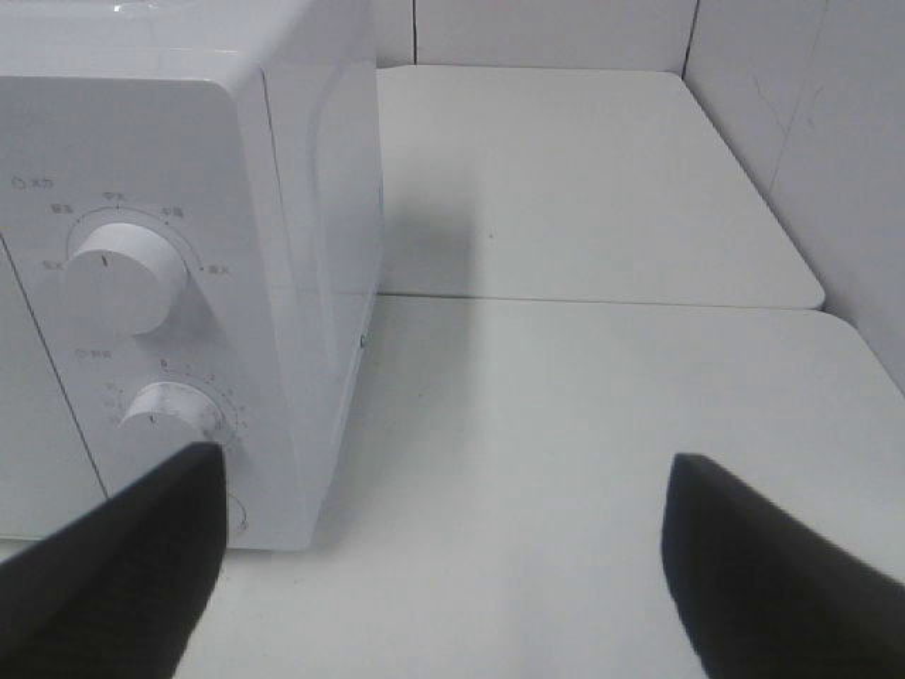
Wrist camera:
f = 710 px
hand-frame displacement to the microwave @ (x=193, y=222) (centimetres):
left: 8.8 / up: 1.3 / forward: 14.5
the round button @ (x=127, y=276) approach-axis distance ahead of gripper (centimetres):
13.3
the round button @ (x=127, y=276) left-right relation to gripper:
left
